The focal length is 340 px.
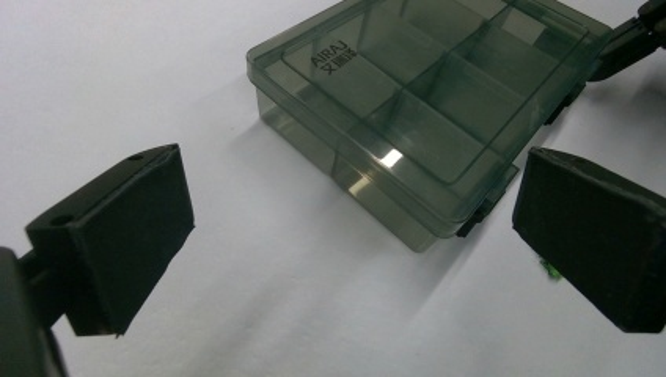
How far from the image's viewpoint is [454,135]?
0.165 m

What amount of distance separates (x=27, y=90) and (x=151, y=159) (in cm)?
19.1

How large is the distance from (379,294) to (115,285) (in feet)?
0.404

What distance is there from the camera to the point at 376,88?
0.175m

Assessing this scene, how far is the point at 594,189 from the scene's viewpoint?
6.9cm

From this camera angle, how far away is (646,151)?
0.236m

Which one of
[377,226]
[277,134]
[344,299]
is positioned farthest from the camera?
[277,134]

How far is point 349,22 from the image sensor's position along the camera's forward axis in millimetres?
221

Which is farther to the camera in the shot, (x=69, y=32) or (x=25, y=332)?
(x=69, y=32)

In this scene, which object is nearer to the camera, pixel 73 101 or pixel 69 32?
pixel 73 101

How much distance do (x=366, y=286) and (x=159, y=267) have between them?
0.108 m

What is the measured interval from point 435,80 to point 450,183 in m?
0.096

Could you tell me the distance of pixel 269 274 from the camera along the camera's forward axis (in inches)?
6.39

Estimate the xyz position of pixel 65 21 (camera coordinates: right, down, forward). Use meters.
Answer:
(-0.185, -0.116, 0.235)

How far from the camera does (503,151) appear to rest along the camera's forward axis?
161 mm

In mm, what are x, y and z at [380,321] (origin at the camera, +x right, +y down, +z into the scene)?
(23, 62, 157)

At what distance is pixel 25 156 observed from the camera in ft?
0.586

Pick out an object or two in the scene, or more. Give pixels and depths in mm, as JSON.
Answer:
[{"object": "box", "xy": [424, 118], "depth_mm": 174}]
